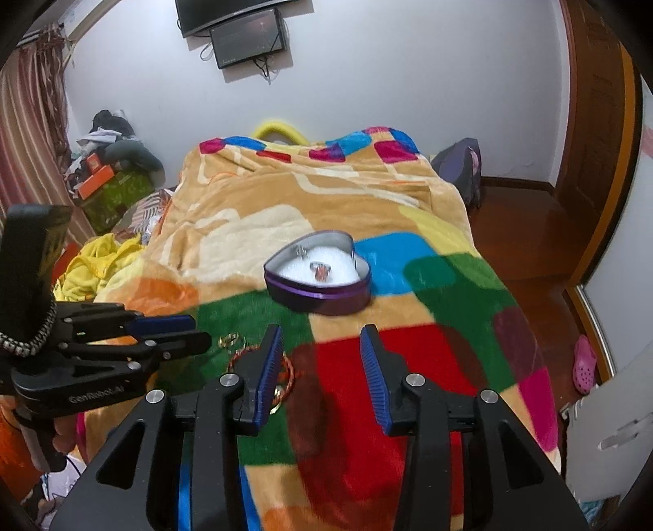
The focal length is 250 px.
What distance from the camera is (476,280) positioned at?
0.24 meters

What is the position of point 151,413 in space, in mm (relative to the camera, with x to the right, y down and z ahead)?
(-50, 43, 55)

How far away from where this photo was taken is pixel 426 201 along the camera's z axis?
1.546 ft

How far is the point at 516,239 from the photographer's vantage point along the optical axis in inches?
40.89

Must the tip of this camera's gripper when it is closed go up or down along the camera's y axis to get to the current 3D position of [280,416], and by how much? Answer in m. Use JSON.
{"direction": "down", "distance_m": 0.070}

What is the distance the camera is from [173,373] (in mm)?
190

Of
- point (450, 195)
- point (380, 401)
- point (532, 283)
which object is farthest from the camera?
point (532, 283)

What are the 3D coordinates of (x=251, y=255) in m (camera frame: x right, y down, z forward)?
(-0.088, -0.020, 0.325)

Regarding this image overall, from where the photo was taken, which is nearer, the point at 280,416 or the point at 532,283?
the point at 280,416

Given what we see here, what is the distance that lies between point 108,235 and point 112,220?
979 mm

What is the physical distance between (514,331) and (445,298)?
0.08 meters

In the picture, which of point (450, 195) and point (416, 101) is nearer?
point (450, 195)

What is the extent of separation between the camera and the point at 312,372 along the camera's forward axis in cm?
18.3

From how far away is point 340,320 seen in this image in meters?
0.22

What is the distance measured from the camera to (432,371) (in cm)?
16.2

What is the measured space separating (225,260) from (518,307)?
0.36m

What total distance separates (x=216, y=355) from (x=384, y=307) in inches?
6.25

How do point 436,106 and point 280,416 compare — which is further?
point 436,106

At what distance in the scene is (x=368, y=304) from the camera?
0.750 ft

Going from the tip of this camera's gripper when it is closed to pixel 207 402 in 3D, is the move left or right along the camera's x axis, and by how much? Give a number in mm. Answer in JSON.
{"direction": "left", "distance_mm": 35}

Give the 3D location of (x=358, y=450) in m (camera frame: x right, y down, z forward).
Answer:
(0.027, 0.119, 0.134)

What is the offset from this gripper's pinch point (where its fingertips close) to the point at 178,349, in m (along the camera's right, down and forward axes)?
(-0.092, 0.015, 0.012)

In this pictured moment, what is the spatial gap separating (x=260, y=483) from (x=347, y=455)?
0.06 metres

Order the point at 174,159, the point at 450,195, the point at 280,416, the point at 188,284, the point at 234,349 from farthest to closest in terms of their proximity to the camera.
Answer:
the point at 174,159, the point at 450,195, the point at 188,284, the point at 234,349, the point at 280,416

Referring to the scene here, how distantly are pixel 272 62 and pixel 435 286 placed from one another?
145.5cm

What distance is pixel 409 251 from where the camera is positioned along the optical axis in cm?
27.6

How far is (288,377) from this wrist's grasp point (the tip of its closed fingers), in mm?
75
